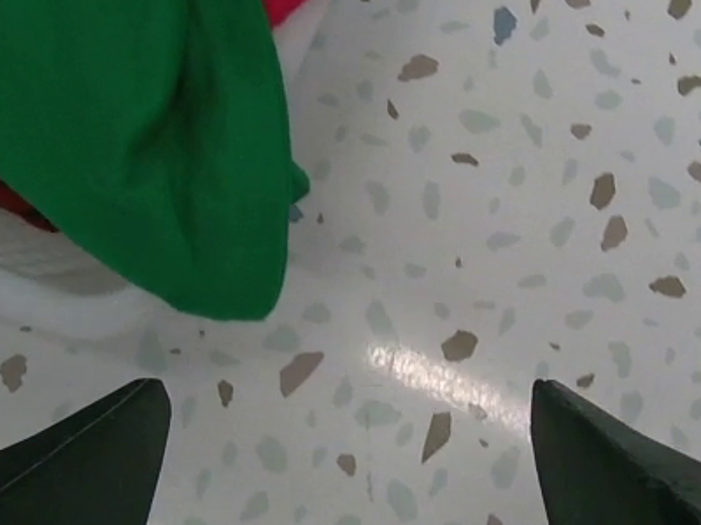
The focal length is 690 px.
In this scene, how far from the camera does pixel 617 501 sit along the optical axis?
0.093 m

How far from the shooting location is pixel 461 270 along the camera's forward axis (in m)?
0.344

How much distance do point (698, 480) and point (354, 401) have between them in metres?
0.251

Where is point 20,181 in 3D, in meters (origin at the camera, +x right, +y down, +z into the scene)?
(-0.118, -0.029, 0.250)

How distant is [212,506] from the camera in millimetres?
321

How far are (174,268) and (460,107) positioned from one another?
0.195 m

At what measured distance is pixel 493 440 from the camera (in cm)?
33.2

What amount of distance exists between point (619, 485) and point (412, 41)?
306 mm

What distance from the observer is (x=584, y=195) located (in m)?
0.353

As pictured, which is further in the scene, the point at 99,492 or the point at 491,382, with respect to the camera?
the point at 491,382

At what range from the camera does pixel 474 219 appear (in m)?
0.348

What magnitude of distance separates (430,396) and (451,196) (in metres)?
0.101

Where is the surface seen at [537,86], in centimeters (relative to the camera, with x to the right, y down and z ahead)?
(9.9, -9.3, 36.0)

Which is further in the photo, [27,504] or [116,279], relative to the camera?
[116,279]

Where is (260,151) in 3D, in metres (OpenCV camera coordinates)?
(-0.030, -0.037, 0.232)

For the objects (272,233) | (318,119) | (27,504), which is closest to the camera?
(27,504)

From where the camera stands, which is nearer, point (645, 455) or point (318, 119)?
point (645, 455)

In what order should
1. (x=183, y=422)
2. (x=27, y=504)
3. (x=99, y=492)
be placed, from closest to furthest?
(x=27, y=504), (x=99, y=492), (x=183, y=422)

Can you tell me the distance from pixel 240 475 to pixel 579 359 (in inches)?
6.95

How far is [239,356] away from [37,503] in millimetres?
241

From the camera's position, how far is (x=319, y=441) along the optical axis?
32.8cm

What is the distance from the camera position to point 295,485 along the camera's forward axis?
32.4 cm

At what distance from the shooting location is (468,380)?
1.102 ft
